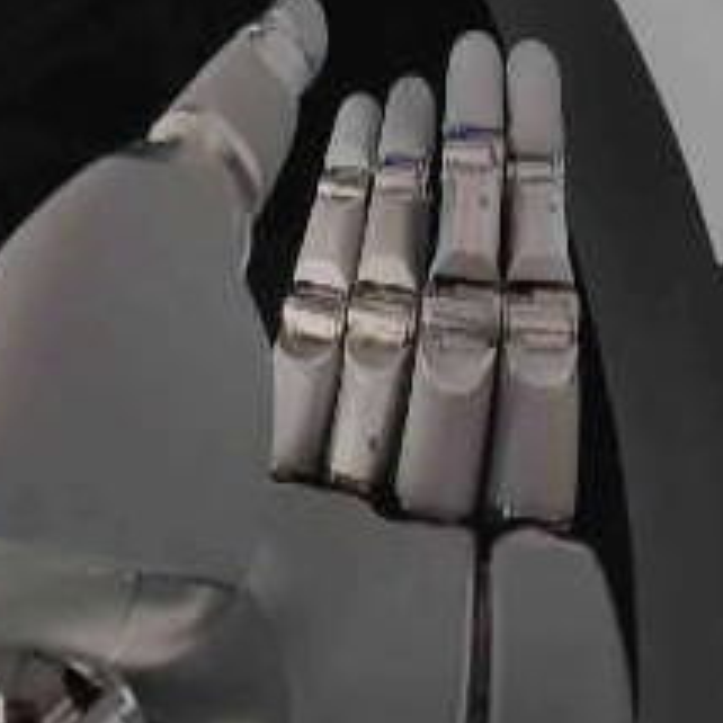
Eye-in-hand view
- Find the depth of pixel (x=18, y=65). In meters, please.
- 0.687 m
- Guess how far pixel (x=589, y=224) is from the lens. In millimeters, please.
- 319 mm
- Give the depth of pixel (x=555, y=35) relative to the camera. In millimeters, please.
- 272 mm
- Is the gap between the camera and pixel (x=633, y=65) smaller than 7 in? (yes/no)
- no
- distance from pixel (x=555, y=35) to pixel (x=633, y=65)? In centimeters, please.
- 7.9 cm
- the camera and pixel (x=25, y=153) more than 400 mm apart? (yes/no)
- yes
